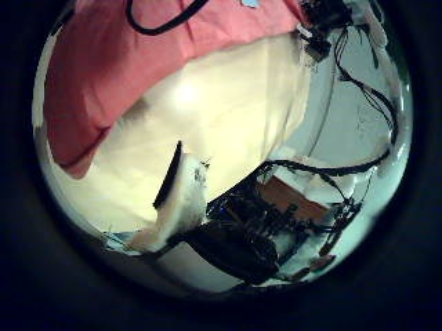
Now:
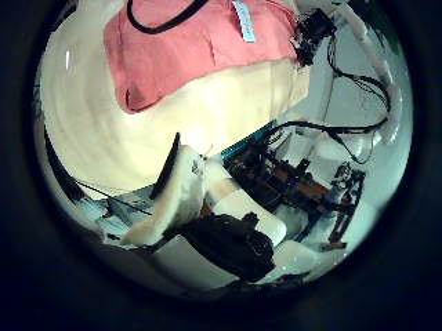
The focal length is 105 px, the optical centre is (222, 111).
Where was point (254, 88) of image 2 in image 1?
[241, 147]
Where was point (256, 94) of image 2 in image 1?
[243, 151]
